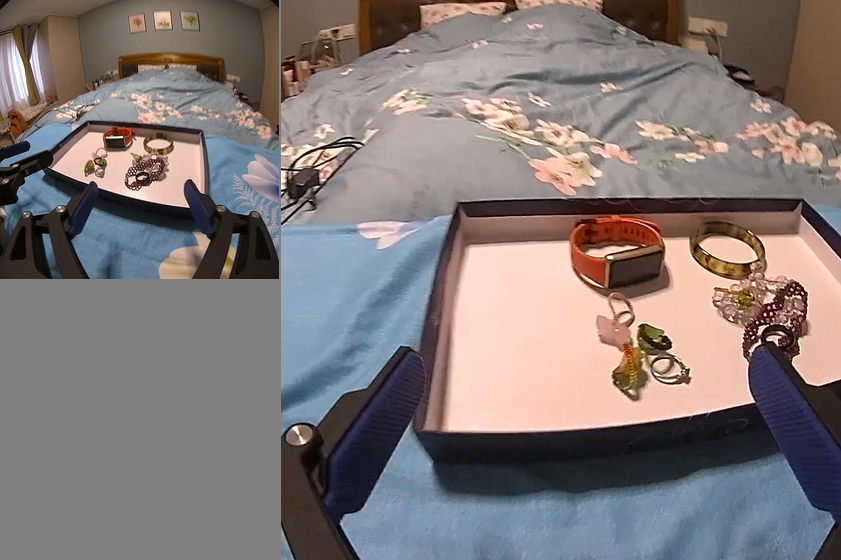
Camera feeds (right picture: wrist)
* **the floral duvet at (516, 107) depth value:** 76.4 cm
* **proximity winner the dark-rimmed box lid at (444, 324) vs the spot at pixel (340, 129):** the dark-rimmed box lid at (444, 324)
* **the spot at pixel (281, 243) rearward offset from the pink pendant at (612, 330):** 6.0 cm
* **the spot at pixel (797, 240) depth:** 31.3 cm
